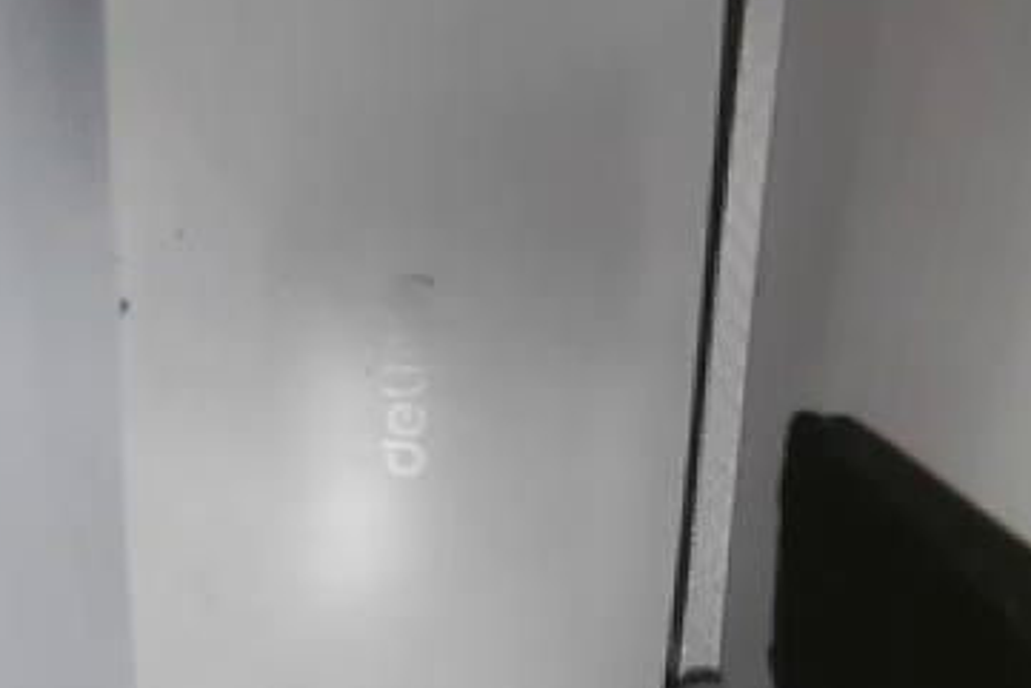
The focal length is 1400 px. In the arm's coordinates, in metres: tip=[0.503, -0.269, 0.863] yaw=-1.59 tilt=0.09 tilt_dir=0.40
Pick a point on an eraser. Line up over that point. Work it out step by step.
Eraser: pixel (406, 275)
Where the gripper would land: (364, 326)
Offset right in the image ≈ 0.005 m
Offset up in the image ≈ 0.006 m
Image right, in the arm's axes = (cos(yaw), sin(yaw)) = (cos(-1.59), sin(-1.59)) = (-0.019, -1.000)
Image up, in the arm's axes = (-sin(yaw), cos(yaw)) = (1.000, -0.019)
Move = offset right · image right + offset up · image up = 0.005 · (-0.019, -1.000) + 0.006 · (1.000, -0.019) = (0.006, -0.005) m
New position = tip + move = (0.503, -0.269) + (0.006, -0.005) = (0.509, -0.274) m
Distance to move = √(0.006² + (-0.005)²) = 0.008 m
Already lined up (within 0.02 m)? 0.008 < 0.02, so yes
